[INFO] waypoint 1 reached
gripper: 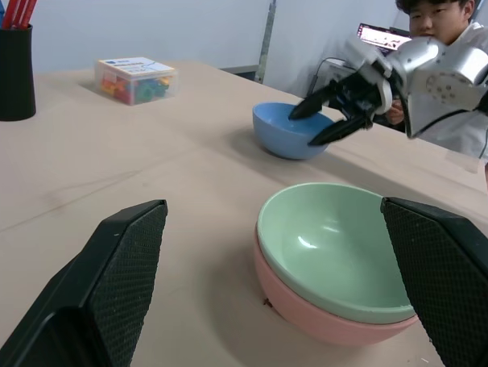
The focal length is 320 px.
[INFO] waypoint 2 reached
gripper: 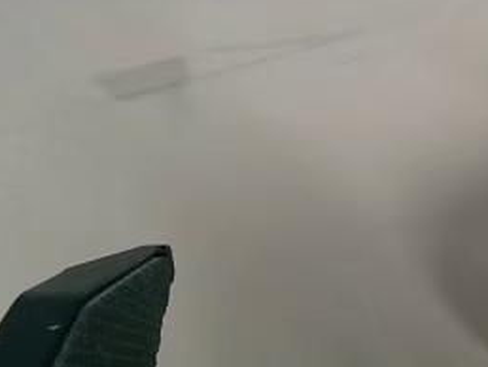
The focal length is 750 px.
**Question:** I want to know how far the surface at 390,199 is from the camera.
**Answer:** 31.3cm.

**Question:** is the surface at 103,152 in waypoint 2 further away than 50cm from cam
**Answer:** No.

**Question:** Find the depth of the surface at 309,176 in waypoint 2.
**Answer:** 32.9cm.

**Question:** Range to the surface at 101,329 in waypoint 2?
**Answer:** 8.0cm.

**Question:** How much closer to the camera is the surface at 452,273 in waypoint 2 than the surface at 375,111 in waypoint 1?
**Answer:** 13.7cm.

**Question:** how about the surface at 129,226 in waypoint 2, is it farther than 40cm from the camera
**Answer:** No.

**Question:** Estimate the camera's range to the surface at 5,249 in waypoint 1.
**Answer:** 26.1cm.

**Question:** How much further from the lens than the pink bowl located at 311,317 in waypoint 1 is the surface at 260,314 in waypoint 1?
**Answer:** 4.9cm.

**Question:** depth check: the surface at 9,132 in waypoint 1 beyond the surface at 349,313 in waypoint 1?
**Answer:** Yes.

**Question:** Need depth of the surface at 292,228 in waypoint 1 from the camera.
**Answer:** 29.1cm.

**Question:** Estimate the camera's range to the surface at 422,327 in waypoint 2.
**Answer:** 25.1cm.

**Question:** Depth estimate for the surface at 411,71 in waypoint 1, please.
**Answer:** 39.6cm.

